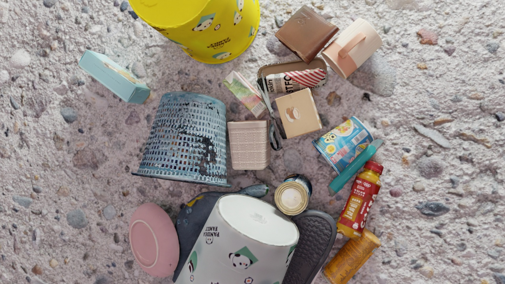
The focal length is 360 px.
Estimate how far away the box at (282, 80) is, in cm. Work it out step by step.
Endpoints: (256, 81), (327, 71)
Physical size ≈ 16.5 cm
Size in the image = √((327 − 256)² + (81 − 71)²) = 72 px
Distance from the camera = focal length × physical size ÷ size in the image = 360 × 16.5 ÷ 72 = 82.5 cm
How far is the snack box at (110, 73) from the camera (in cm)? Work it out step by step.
Endpoints: (83, 54), (146, 100)
Physical size ≈ 20.0 cm
Size in the image = √((146 − 83)² + (100 − 54)²) = 78 px
Distance from the camera = focal length × physical size ÷ size in the image = 360 × 20.0 ÷ 78 = 92.3 cm
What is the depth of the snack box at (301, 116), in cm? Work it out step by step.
Endpoints: (292, 92), (305, 133)
Physical size ≈ 9.7 cm
Size in the image = √((305 − 292)² + (133 − 92)²) = 43 px
Distance from the camera = focal length × physical size ÷ size in the image = 360 × 9.7 ÷ 43 = 81.2 cm
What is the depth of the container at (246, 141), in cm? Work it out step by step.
Endpoints: (249, 120), (249, 170)
Physical size ≈ 11.6 cm
Size in the image = 170 − 120 = 50 px
Distance from the camera = focal length × physical size ÷ size in the image = 360 × 11.6 ÷ 50 = 83.5 cm
